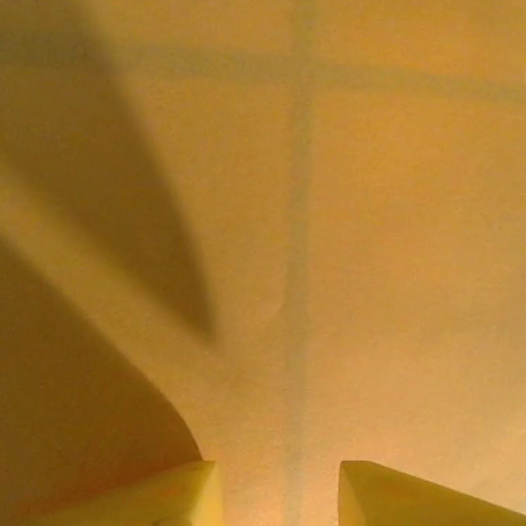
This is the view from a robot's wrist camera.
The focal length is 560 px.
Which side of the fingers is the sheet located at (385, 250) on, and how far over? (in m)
Maybe 0.020 meters to the right.
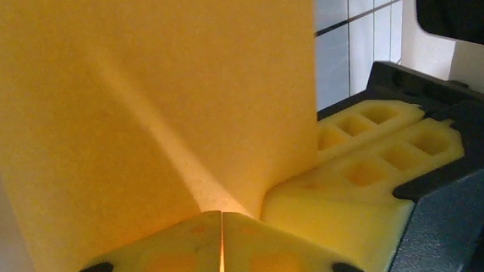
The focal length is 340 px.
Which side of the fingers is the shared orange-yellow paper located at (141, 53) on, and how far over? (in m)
Maybe 0.021 meters to the left.
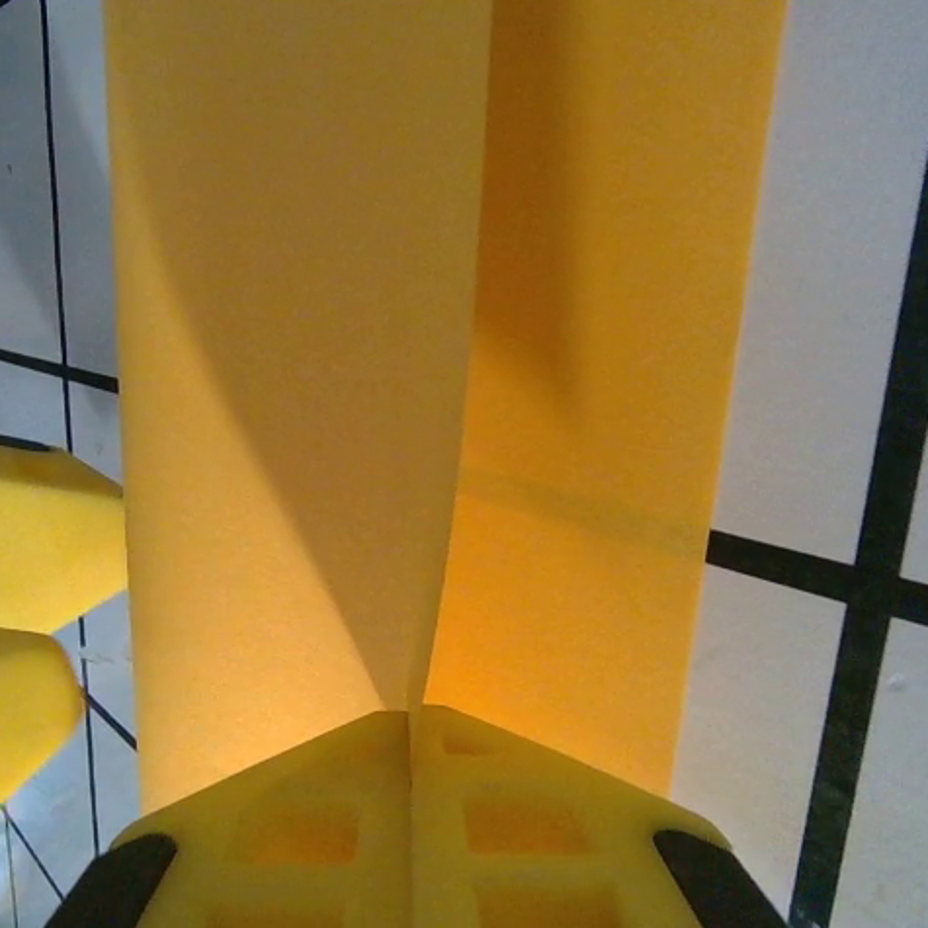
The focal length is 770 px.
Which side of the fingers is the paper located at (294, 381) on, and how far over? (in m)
Maybe 0.015 meters to the left.
